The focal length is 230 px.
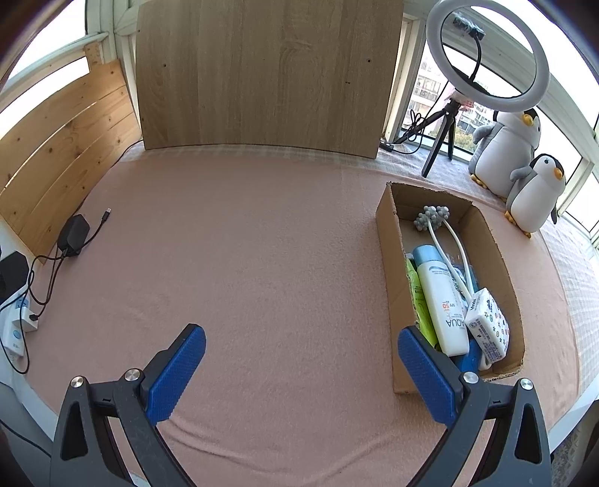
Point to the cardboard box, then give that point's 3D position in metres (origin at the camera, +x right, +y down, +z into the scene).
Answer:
[389,240], at (0.111, -0.019, 0.271)

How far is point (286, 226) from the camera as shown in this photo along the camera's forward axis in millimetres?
319

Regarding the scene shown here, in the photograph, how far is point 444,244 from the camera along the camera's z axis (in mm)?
305

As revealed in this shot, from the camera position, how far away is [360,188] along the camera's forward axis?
37.9 cm

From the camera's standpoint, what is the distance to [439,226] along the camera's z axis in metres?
0.316

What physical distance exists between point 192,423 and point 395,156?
59.2 centimetres

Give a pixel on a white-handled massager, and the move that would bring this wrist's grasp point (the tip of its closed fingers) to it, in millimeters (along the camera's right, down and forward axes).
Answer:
(434, 217), offset (200, -93, 171)

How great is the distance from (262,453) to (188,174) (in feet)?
1.458

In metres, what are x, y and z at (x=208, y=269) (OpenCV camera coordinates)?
(-0.112, 0.017, 0.271)

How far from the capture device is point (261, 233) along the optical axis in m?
0.309

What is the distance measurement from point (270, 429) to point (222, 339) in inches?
4.17

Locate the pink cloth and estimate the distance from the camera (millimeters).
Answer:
[262, 262], 280 millimeters

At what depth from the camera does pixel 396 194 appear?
0.993 ft

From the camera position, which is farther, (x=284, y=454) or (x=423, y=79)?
(x=423, y=79)

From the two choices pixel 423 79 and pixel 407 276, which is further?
pixel 423 79

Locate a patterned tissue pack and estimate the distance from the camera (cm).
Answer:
(489, 324), 16.8 cm

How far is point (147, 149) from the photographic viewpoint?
1.380ft

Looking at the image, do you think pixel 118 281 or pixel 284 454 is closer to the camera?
pixel 284 454

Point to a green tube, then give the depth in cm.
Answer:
[421, 300], 23.7 cm

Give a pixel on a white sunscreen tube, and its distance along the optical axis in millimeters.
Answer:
[442, 296], 213 millimeters

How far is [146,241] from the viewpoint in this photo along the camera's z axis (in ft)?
0.951

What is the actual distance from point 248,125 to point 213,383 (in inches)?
18.58

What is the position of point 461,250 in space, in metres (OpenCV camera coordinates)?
(0.234, -0.008, 0.277)
